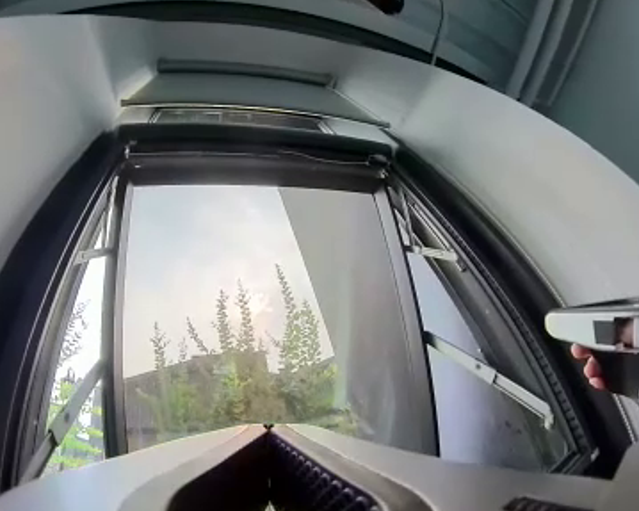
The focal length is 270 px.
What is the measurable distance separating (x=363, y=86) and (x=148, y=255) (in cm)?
95.2

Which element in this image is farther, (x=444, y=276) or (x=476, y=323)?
(x=444, y=276)

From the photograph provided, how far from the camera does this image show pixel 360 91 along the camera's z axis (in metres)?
0.988

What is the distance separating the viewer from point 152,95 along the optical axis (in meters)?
0.634

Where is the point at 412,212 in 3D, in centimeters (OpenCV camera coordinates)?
(23.5, -11.0, 68.7)

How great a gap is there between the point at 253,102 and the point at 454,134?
49.9cm

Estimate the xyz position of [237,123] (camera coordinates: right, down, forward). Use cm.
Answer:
(-18.2, -31.4, 59.2)

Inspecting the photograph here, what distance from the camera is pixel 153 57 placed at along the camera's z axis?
2.646 feet

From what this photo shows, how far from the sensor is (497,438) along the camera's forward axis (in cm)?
46.6

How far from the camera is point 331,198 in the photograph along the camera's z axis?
0.732 metres

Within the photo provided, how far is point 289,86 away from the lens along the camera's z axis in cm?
106.5

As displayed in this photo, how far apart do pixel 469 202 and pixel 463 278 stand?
0.165m

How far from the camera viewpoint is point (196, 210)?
0.575 meters

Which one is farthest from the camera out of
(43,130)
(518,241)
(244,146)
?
(244,146)

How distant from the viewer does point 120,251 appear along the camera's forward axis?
46.0 cm

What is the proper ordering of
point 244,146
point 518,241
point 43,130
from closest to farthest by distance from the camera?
1. point 43,130
2. point 518,241
3. point 244,146

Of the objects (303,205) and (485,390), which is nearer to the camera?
(485,390)

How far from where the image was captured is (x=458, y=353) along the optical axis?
1.720 ft

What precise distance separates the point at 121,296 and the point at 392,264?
0.631 m

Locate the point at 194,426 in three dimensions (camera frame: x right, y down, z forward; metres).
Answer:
(-0.221, 0.311, 0.398)

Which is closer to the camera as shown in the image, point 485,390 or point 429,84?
point 485,390

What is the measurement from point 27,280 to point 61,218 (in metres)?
0.112

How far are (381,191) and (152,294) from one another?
0.632 meters
